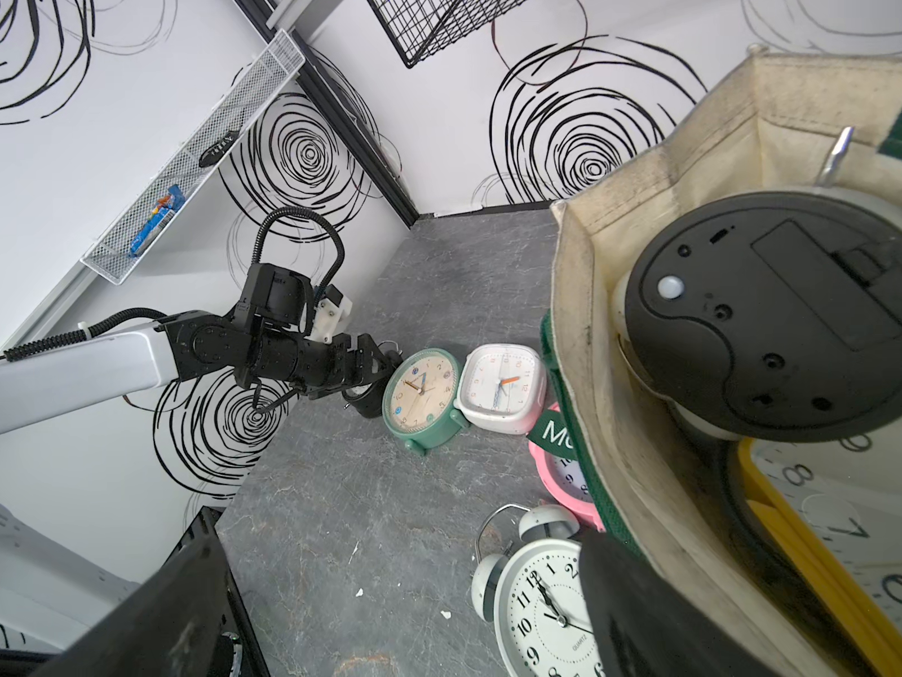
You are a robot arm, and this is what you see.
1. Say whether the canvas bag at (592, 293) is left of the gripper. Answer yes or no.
no
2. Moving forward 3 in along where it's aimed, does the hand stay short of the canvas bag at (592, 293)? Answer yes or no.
yes
